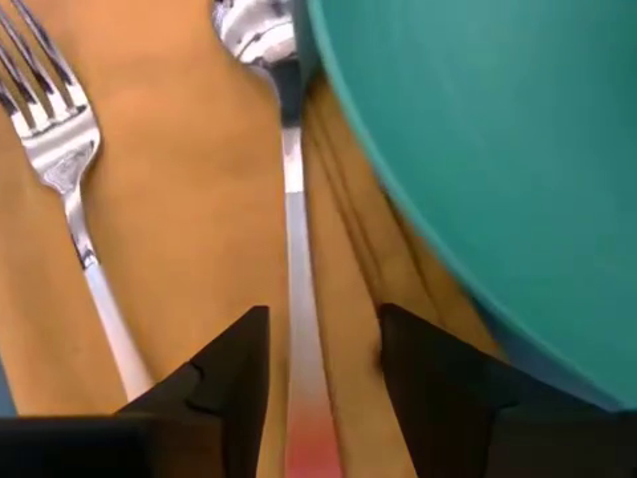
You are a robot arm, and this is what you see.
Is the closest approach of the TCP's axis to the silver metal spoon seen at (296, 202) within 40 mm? Yes
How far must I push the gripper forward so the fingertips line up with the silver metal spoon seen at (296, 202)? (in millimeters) 14
